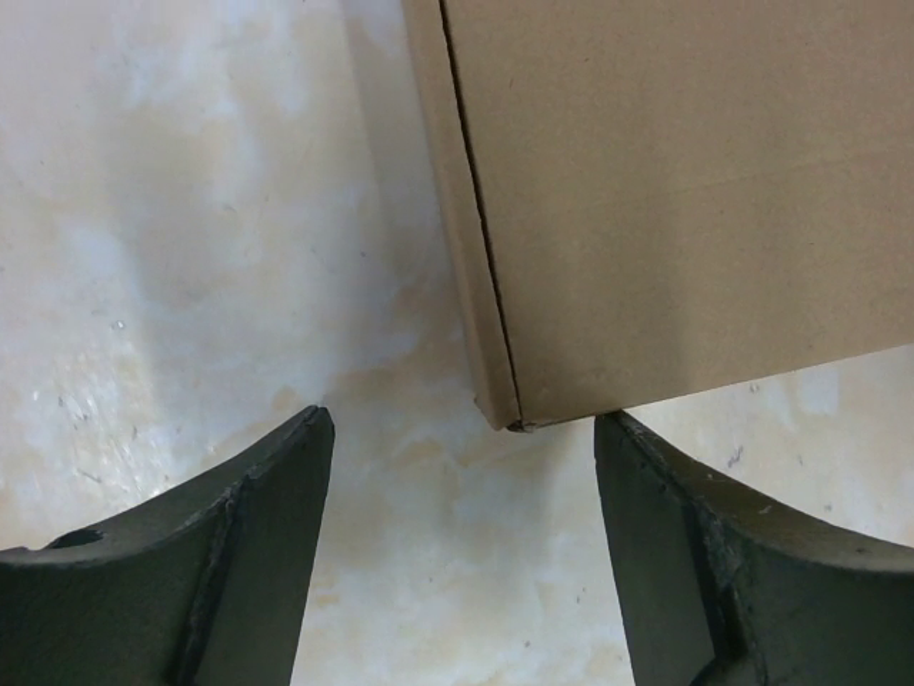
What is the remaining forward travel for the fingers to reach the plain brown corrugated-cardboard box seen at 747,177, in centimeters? ~2.9 cm
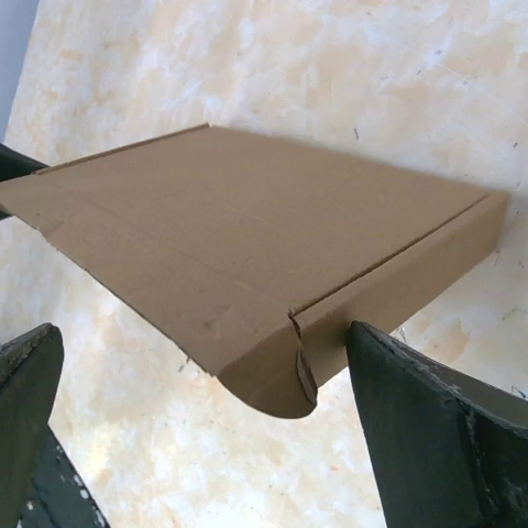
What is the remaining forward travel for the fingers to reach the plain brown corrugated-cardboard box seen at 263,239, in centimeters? ~4.4 cm
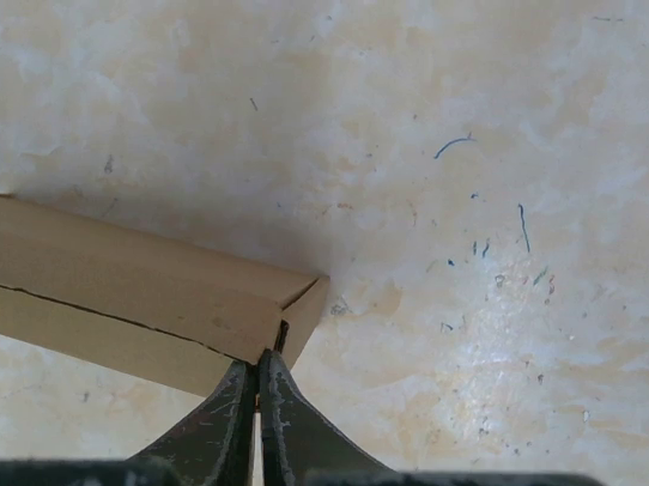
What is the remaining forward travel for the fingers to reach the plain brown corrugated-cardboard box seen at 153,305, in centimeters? ~2.2 cm
